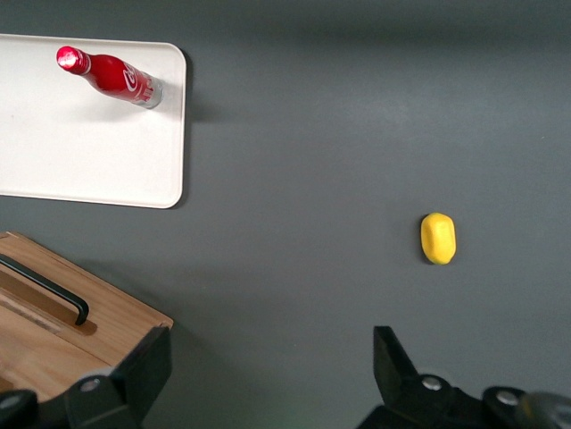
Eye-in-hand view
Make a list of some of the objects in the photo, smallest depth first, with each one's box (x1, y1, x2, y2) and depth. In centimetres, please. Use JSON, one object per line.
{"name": "wooden box", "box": [0, 232, 173, 401], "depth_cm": 39.8}
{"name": "red bottle", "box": [56, 46, 163, 109], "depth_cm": 43.3}
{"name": "white tray", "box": [0, 34, 186, 208], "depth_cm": 57.5}

